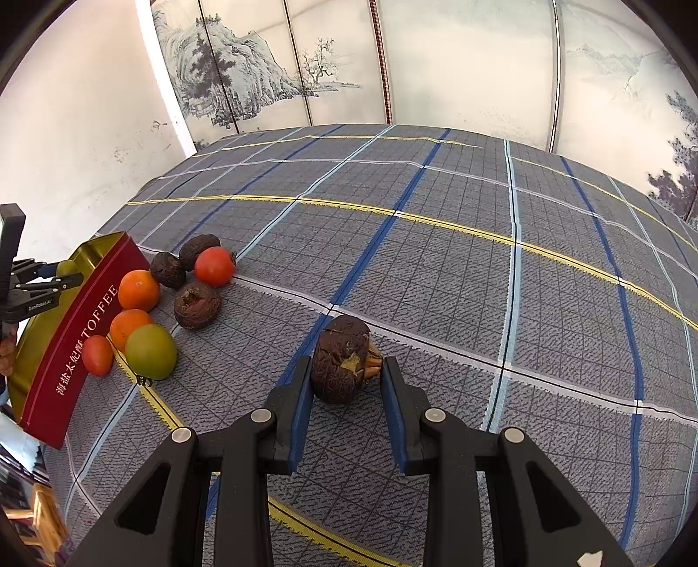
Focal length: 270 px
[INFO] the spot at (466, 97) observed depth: 52.8 centimeters
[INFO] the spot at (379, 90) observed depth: 64.2 centimeters
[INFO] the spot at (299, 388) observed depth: 9.3 centimeters
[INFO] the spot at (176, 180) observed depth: 43.6 centimeters
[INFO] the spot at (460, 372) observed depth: 12.2 centimeters
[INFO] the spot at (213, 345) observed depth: 15.4 centimeters
